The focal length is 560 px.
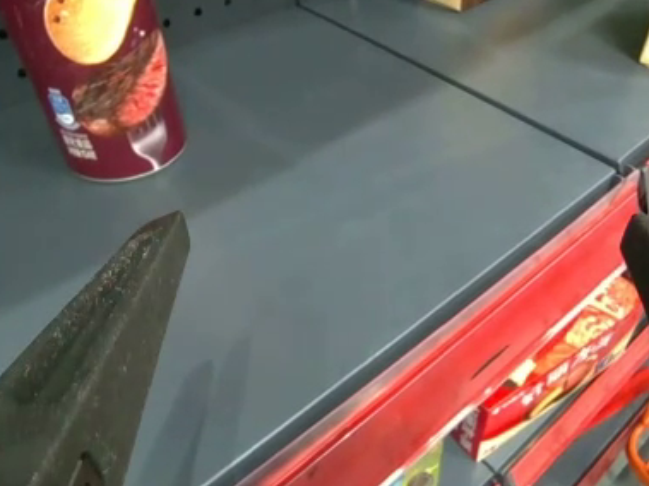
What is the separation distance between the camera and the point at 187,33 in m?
0.468

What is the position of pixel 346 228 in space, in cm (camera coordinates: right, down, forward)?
(1.2, -0.8, 29.9)

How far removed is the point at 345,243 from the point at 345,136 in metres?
0.092

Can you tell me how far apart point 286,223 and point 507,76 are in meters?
0.205

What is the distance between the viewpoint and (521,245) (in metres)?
0.281

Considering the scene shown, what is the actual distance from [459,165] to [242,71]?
0.182m

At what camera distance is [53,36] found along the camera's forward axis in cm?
28.3

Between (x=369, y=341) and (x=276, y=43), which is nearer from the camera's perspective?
(x=369, y=341)

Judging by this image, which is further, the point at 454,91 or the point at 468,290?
the point at 454,91

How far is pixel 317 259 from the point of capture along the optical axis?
0.936 feet

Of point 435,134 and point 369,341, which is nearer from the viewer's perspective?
point 369,341

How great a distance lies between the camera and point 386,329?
25.4 centimetres

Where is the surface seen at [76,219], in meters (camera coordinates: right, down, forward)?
(-0.138, -0.013, 0.322)

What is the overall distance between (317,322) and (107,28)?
0.180 meters

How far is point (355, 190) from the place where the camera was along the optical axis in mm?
319

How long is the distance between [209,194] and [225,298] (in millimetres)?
78

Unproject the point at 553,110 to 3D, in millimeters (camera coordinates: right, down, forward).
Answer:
(152, -88, 363)

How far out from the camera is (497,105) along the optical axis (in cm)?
36.9

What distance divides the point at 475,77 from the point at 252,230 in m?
0.203

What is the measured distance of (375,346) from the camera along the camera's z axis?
249mm

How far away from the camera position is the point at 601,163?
12.75 inches
